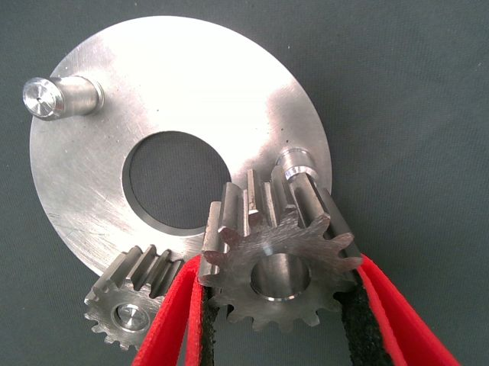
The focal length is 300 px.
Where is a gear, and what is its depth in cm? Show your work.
Location: (124, 299)
Opposite edges: (106, 334), (151, 245)
Span in the image = sqrt((151 - 106)^2 + (334 - 245)^2) = 100 px
Actual span ≈ 4.3 cm
Distance = focal length * actual span / span in the image = 300 * 4.3 / 100 = 12.9 cm
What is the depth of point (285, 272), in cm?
8.1
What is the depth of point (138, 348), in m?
0.131
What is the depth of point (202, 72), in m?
0.114
